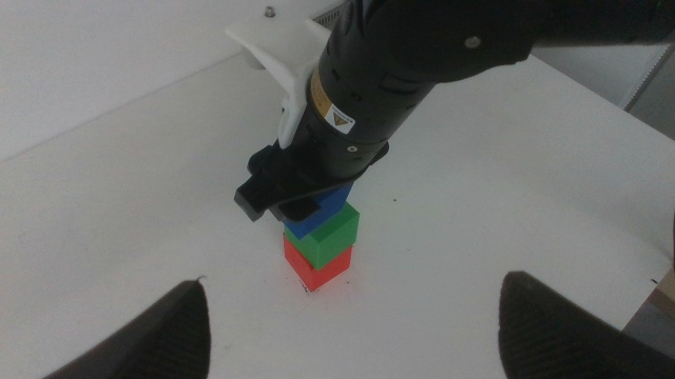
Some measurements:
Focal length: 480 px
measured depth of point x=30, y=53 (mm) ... 517
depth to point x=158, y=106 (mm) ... 641
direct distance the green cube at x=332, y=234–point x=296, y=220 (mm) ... 100
